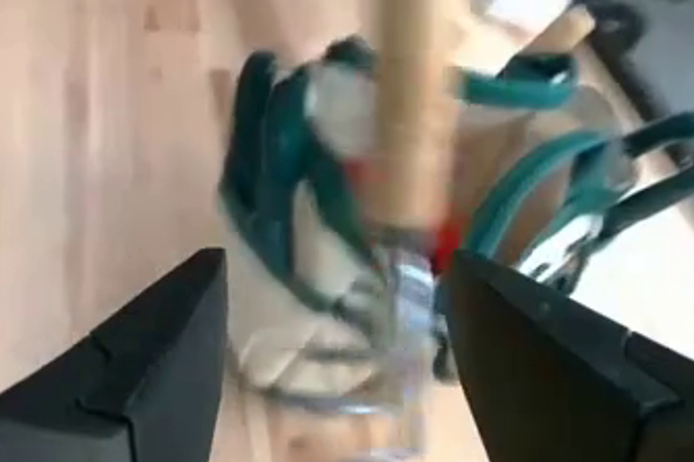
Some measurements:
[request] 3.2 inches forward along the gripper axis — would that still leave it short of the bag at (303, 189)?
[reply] Yes.
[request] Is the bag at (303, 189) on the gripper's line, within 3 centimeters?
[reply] No.
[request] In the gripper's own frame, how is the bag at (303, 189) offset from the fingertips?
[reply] 0.1 inches to the left, 2.1 inches down, 6.1 inches forward.
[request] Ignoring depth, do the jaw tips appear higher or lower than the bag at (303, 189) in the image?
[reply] Lower.
